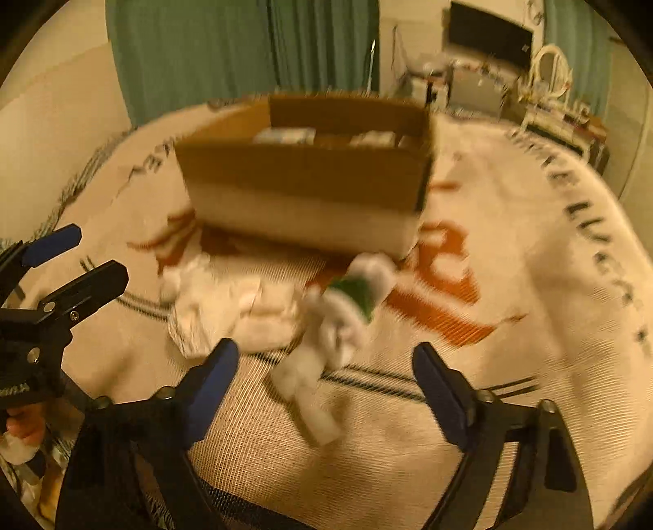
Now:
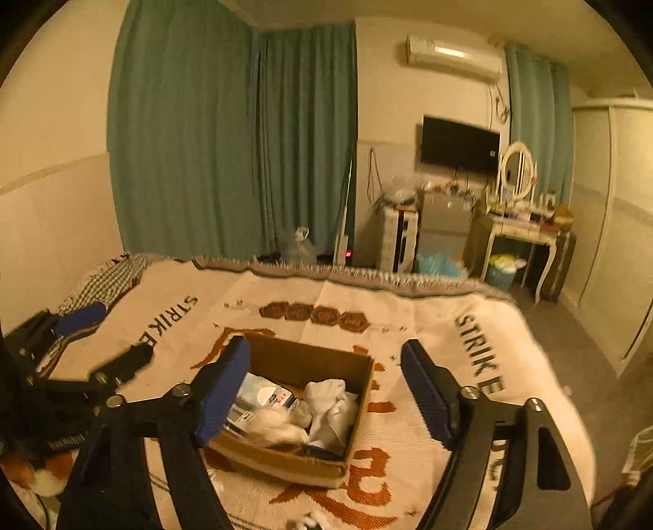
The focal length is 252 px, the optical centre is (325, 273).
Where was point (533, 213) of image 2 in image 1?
[566, 114]
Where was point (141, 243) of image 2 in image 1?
[150, 118]
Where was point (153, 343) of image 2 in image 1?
[159, 161]
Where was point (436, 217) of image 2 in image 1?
[466, 92]
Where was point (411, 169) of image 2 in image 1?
[438, 48]
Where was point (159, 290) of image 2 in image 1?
[169, 126]
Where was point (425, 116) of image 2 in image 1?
[453, 2]
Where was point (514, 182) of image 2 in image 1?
[547, 81]
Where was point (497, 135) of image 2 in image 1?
[530, 33]
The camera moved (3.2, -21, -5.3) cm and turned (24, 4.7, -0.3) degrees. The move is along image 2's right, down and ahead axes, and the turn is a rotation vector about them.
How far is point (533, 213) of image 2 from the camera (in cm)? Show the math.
Same point in image 1: (566, 114)
Lens distortion: too large to triangulate
Depth by eye ≈ 157.5 cm
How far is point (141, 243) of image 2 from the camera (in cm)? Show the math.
Same point in image 1: (150, 118)
Lens distortion: too large to triangulate
Depth by eye ≈ 100.5 cm
